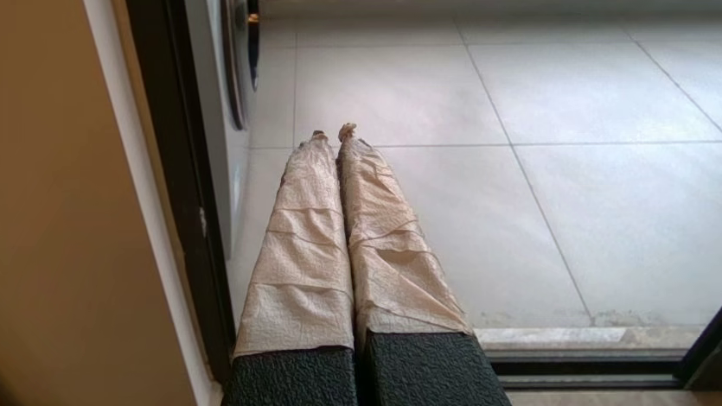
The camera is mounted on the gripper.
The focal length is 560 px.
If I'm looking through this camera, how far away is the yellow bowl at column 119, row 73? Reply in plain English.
I don't see the yellow bowl anywhere in the frame.
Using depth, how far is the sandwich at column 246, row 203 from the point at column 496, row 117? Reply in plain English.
The camera can't see the sandwich from here.
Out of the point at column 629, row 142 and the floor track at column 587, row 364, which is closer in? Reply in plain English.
The floor track at column 587, row 364, by the look of it.
